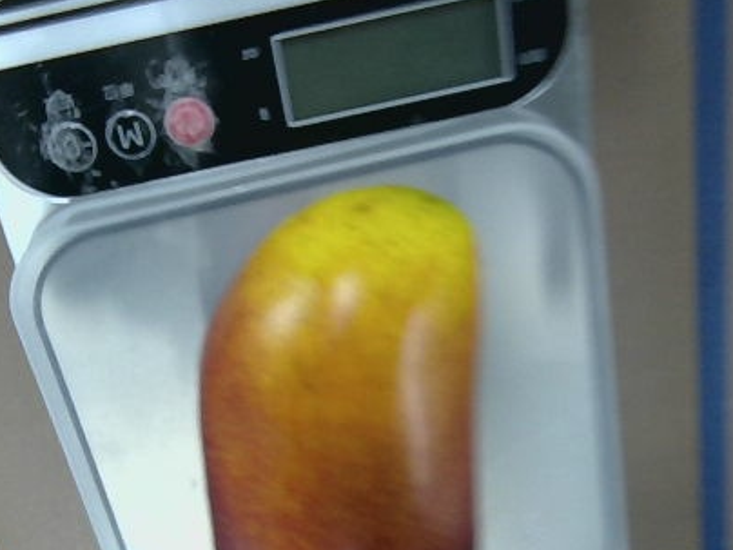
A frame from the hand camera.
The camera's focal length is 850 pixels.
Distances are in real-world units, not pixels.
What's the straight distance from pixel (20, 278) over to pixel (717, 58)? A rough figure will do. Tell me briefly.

Close to 19cm.

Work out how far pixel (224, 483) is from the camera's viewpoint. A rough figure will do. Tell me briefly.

Close to 19cm.

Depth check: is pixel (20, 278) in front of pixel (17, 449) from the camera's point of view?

yes

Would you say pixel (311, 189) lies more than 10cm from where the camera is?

yes

